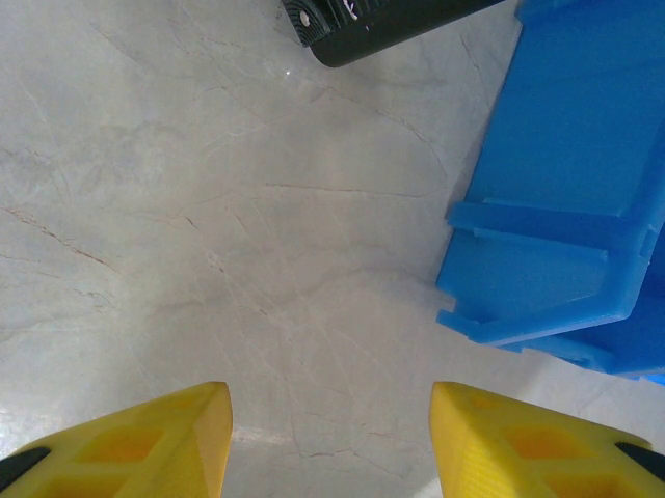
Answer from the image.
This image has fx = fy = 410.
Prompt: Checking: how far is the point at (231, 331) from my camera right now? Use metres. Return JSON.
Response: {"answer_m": 0.206}

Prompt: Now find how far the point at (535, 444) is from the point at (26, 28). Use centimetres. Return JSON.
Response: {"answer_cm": 20.2}

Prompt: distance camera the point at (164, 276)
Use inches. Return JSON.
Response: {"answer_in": 7.3}

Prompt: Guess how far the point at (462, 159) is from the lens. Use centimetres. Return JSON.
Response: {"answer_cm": 25.8}

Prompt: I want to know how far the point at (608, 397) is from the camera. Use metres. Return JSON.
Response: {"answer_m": 0.405}

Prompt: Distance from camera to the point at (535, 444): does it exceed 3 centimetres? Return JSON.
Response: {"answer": true}

